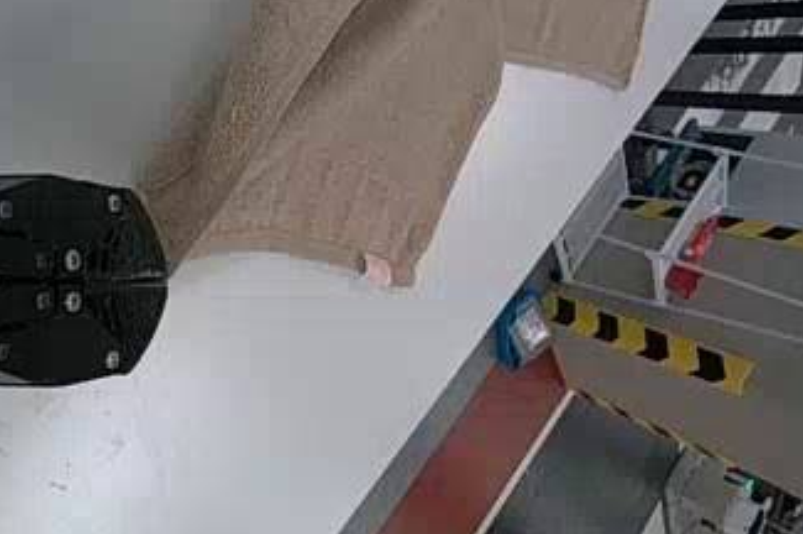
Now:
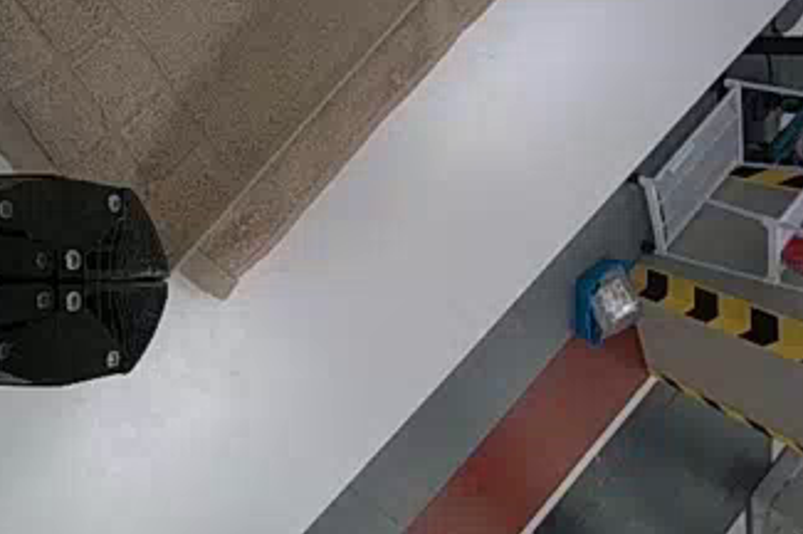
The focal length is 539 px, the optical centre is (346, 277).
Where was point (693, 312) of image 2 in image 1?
[598, 334]
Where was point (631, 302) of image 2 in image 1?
[544, 329]
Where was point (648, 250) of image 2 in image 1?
[556, 279]
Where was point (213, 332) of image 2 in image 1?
[184, 484]
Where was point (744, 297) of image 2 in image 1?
[639, 319]
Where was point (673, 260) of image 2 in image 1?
[577, 287]
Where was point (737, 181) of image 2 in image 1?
[625, 213]
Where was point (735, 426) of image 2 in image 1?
[642, 431]
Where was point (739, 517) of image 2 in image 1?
[656, 508]
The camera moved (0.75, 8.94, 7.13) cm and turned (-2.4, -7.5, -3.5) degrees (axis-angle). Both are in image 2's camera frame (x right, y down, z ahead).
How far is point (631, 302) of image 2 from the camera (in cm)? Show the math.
In image 1: (544, 329)
Lens distortion: small
With the camera's turn undone = (544, 329) rotated by (2.4, 7.5, 3.5) degrees = (625, 324)
Parallax in y = 324 - 302 = 22 px
Pixels from centre = 324 - 277 = 47 px
Depth = (focal length × move down - pixels from centre × move ahead) / parallax = (539 × 8.94 - 47 × 7.13) / 22 = (4818.66 - 335.11) / 22 = 4483.55 / 22 = 203.8 cm
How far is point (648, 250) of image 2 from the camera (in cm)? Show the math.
In image 1: (556, 279)
Lens distortion: small
With the camera's turn undone = (556, 279) rotated by (2.4, 7.5, 3.5) degrees = (642, 272)
Parallax in y = 272 - 250 = 22 px
Pixels from centre = 272 - 277 = -5 px
Depth = (focal length × move down - pixels from centre × move ahead) / parallax = (539 × 8.94 - (-5) × 7.13) / 22 = (4818.66 - (-35.65)) / 22 = 4854.31 / 22 = 220.7 cm
